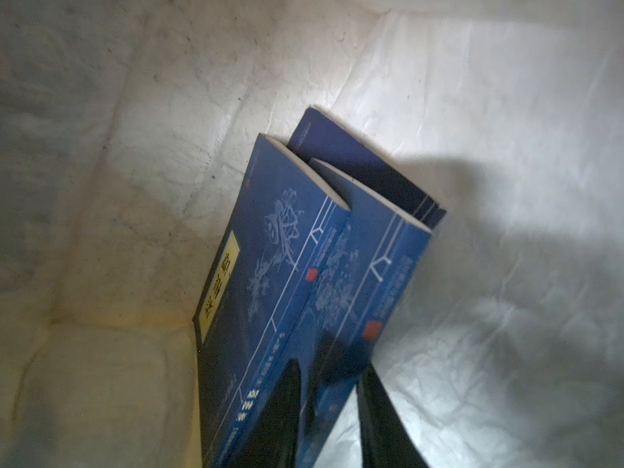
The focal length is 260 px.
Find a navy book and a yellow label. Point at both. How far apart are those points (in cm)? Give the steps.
Navy book: pixel (320, 140), depth ≈ 15.6 cm
Yellow label: pixel (224, 268), depth ≈ 18.3 cm
Difference in the image plane ≈ 10.1 cm
Depth difference = 18.3 - 15.6 = 2.7 cm
Distance = sqrt(difference in the image plane^2 + depth difference^2) = sqrt(10.1^2 + 2.7^2) = 10.5 cm
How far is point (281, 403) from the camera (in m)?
0.072
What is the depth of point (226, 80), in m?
0.166
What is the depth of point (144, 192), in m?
0.177
